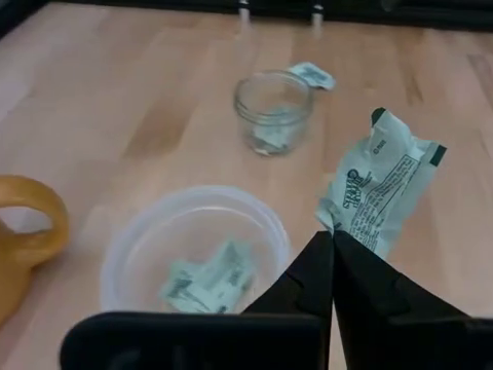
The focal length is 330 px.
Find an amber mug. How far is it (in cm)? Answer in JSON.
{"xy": [0, 253], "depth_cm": 20.0}
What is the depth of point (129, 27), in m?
0.468
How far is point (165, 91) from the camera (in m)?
0.376
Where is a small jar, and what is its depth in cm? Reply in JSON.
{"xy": [273, 97], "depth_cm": 31.2}
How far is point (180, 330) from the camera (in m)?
0.036
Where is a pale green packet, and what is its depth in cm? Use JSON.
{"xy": [387, 165], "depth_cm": 11.3}
